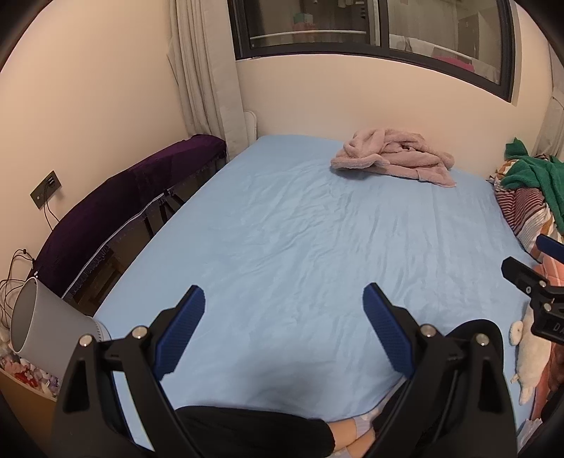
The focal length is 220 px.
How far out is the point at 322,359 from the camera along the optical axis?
0.39 meters

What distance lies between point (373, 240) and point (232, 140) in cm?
96.7

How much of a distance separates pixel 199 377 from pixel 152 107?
4.293ft

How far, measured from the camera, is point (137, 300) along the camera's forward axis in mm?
516

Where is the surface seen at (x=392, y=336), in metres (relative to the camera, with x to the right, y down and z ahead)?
(0.047, 0.047, 0.077)

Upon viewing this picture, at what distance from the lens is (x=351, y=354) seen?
39.2cm

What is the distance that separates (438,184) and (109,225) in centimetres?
139.6

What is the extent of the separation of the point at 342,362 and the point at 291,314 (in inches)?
6.46

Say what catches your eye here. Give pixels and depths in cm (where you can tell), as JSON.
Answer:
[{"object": "purple-covered bench", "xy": [116, 204], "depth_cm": 69.0}, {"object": "blue bed sheet", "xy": [300, 229], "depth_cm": 65.5}, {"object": "white trash bin", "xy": [49, 328]}, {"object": "green cloth", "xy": [536, 176]}, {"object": "pink fleece garment", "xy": [395, 155], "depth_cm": 81.1}, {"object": "white plush toy", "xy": [529, 356]}]

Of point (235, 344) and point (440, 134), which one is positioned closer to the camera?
point (235, 344)

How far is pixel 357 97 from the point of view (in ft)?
2.92

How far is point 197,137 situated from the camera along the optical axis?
1.16 m

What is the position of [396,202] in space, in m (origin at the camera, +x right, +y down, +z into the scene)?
(0.408, -0.096, 0.704)

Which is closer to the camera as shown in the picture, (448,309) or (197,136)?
(448,309)

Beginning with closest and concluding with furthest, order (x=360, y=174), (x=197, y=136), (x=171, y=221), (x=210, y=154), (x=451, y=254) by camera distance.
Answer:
(x=451, y=254), (x=171, y=221), (x=360, y=174), (x=210, y=154), (x=197, y=136)

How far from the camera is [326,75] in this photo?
0.87 meters

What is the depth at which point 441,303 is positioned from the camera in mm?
429

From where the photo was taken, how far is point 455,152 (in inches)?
31.90
